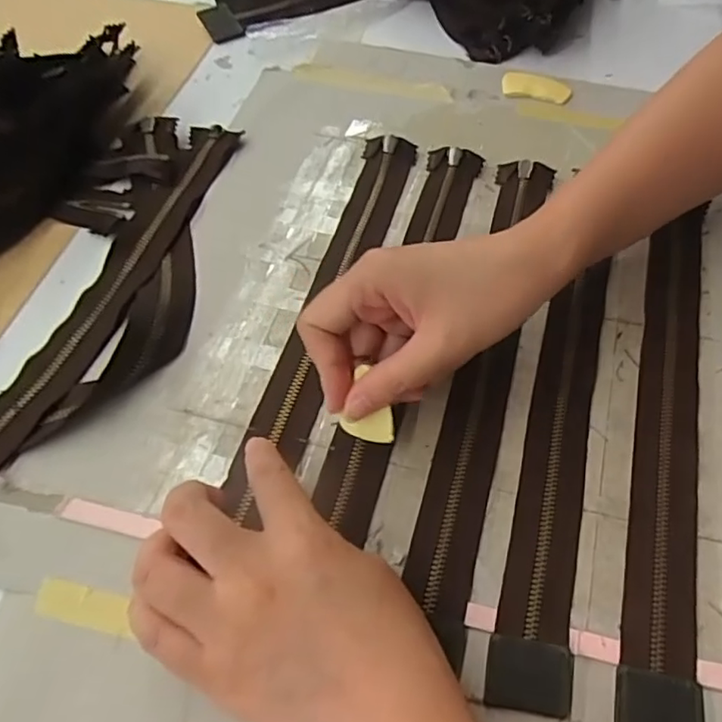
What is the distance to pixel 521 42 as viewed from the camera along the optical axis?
0.462 metres

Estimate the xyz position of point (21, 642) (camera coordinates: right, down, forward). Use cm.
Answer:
(-14.3, 12.1, 28.3)

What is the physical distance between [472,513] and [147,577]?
143 mm

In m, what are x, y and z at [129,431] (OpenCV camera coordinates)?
(-0.117, 0.036, 0.328)

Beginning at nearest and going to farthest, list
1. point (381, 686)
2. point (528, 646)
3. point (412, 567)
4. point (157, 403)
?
point (381, 686), point (528, 646), point (412, 567), point (157, 403)

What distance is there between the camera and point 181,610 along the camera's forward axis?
238 millimetres

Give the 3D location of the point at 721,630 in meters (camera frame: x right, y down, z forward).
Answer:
(0.161, 0.120, 0.245)

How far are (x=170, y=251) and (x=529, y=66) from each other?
12.26 inches

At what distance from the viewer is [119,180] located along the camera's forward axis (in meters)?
0.419

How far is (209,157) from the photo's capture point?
1.398 feet

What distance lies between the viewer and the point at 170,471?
0.315 meters

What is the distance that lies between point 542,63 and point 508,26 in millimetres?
39

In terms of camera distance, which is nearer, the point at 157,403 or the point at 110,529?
the point at 110,529

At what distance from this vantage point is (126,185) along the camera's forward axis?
0.418m

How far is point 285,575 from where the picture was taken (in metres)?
0.232

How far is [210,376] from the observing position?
342mm

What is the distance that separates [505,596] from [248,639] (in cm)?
11.2

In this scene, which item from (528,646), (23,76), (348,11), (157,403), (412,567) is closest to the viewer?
(528,646)

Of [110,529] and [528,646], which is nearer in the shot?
[528,646]

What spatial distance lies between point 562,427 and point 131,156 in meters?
0.336

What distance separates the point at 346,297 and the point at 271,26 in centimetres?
32.2

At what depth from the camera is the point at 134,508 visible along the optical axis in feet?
1.006

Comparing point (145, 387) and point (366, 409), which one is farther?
point (145, 387)
